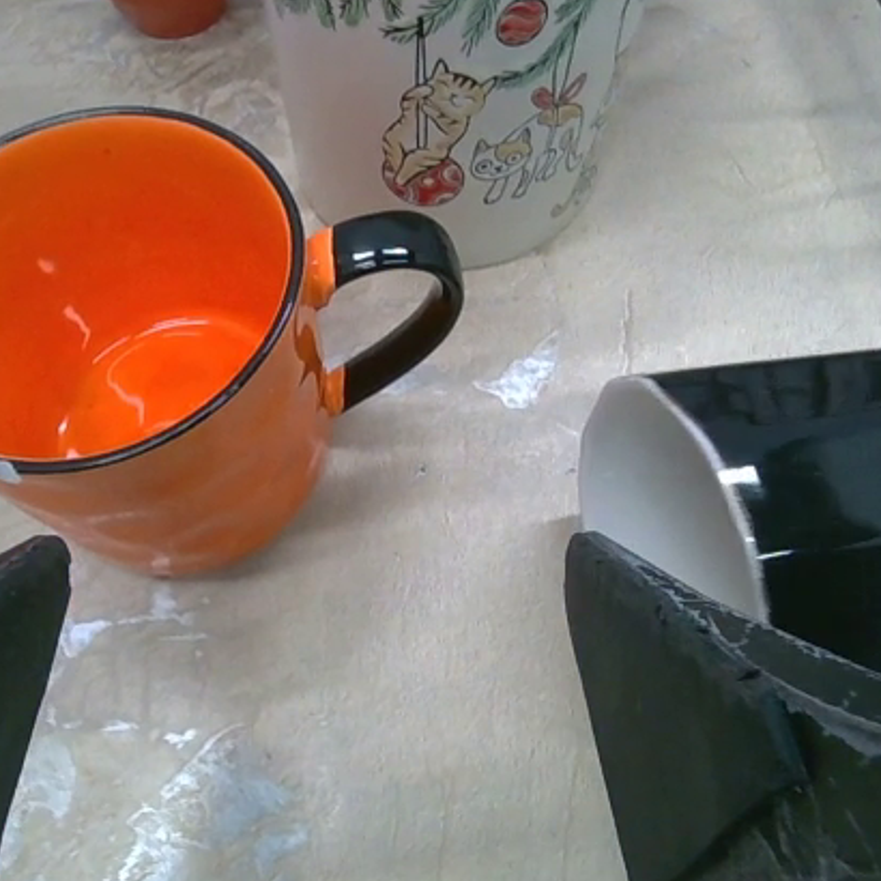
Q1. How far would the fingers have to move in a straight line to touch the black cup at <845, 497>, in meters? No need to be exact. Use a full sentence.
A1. The distance separating the black cup at <845, 497> from the fingertips is 0.09 meters.

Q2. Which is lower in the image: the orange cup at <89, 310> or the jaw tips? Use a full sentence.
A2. In the image, the jaw tips appear lower than the orange cup at <89, 310>.

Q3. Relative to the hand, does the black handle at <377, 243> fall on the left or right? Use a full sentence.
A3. The black handle at <377, 243> lies to the gripper's right.

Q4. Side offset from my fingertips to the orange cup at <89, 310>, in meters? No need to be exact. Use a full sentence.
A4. To line the gripper up with the orange cup at <89, 310>, it needs to move 0.07 meters to the left.

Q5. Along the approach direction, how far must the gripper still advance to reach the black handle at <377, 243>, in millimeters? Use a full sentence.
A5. The gripper's remaining advance to be level with the black handle at <377, 243> is 65 millimeters.

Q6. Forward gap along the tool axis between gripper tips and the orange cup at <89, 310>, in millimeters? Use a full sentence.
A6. For the fingertips to be even with the orange cup at <89, 310>, the arm must advance 95 millimeters.

